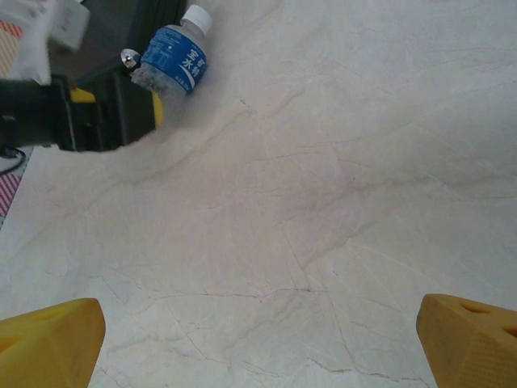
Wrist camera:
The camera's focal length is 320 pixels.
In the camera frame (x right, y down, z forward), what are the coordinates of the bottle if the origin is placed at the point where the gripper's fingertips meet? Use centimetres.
-8.9, -17.2, 24.7

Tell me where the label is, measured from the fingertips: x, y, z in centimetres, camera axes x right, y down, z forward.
-9.0, -18.7, 24.4

